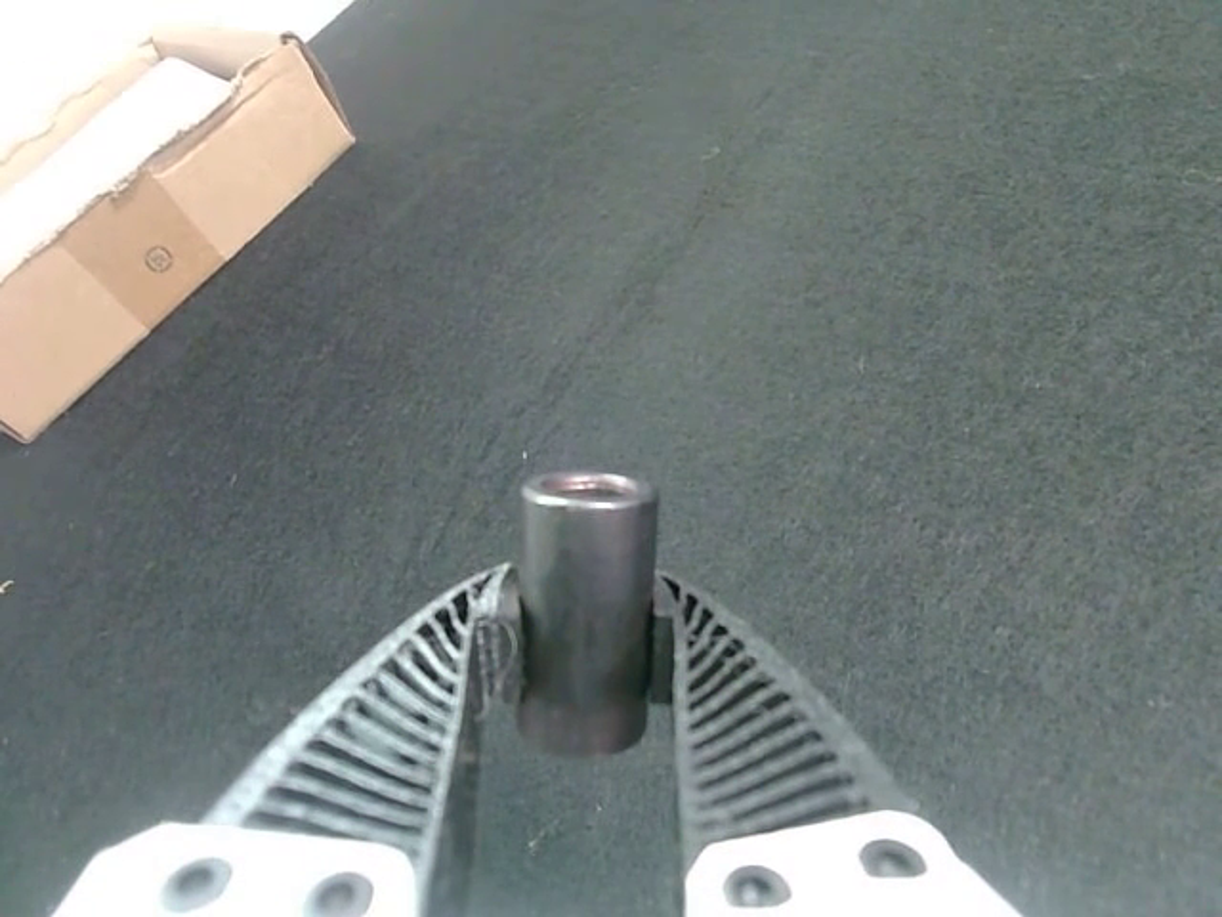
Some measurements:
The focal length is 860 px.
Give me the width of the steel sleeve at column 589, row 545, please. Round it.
2 centimeters
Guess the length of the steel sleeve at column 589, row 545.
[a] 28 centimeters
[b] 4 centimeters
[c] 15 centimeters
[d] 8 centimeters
b
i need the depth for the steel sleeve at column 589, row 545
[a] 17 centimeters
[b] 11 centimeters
b
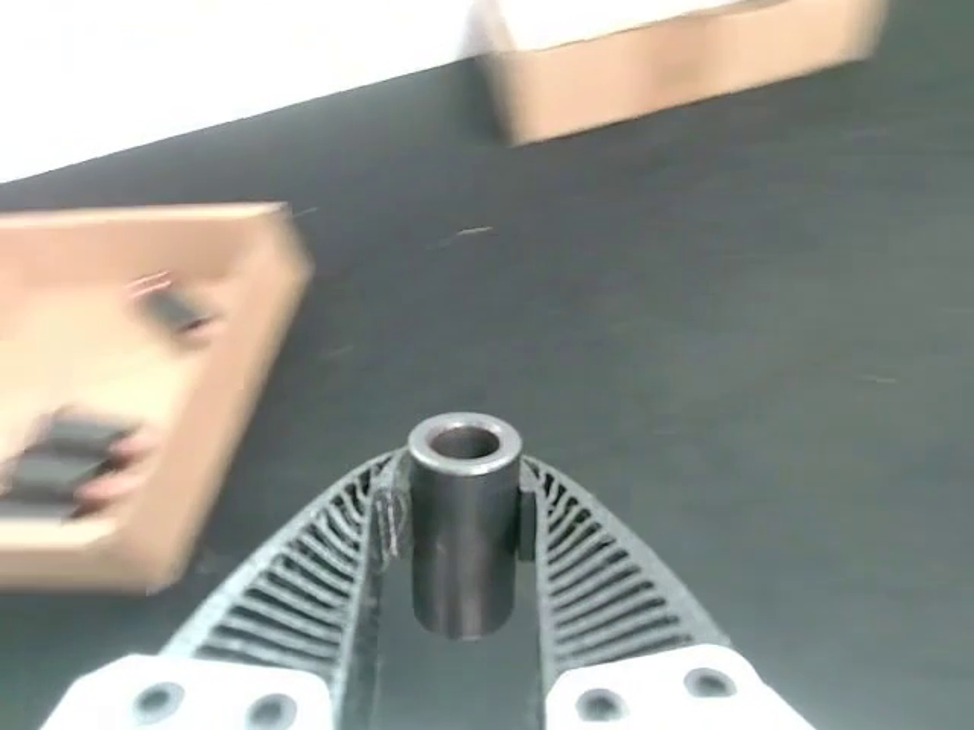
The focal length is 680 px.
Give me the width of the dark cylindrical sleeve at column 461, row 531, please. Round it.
2 centimeters
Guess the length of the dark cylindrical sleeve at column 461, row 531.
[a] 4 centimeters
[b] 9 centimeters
a
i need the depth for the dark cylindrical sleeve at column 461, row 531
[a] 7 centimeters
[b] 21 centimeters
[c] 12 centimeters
c
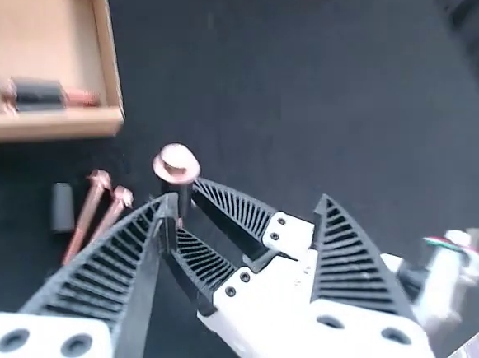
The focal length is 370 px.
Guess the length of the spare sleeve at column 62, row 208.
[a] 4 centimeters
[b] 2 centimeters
a
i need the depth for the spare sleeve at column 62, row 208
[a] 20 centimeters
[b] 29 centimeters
b
